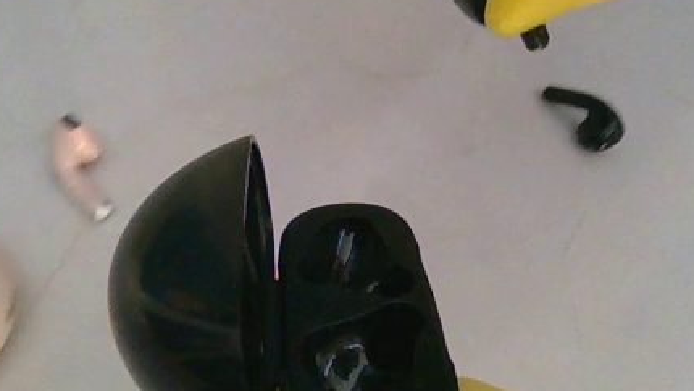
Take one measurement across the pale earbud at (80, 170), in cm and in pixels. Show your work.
Physical size ~ 3.0 cm
Edge pixels: (68, 114), (91, 217)
Size in pixels = sqrt((91 - 68)**2 + (217 - 114)**2) = 106 px
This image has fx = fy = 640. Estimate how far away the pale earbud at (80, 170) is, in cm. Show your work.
Distance from the camera = focal length * physical size / size in pixels = 640 * 3.0 / 106 = 18.1 cm
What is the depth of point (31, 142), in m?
0.19
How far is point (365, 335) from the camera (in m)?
0.08
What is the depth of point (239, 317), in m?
0.06
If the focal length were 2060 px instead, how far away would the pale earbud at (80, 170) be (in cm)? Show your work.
Distance from the camera = focal length * physical size / size in pixels = 2060 * 3.0 / 106 = 58.3 cm
